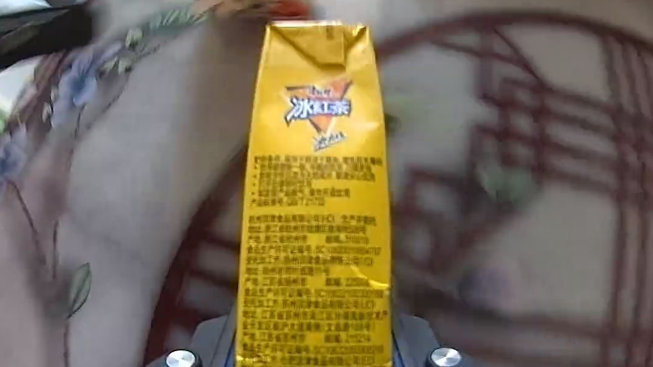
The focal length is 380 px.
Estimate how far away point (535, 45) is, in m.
0.17
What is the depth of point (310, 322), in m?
0.09
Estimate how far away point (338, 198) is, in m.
0.10
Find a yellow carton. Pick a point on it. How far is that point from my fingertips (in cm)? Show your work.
Where the fingertips would meet: at (317, 296), depth ≈ 12.9 cm
Yellow carton: at (314, 266), depth ≈ 9.0 cm
Forward = object depth - fingertip depth = 9.0 - 12.9 = -3.9 cm
Right of the fingertips ≈ -0.1 cm
Down from the fingertips ≈ -1.9 cm
Straight-line distance = √(forward² + right² + down²) = √((-3.9)² + (-0.1)² + (-1.9)²) = 4.3 cm
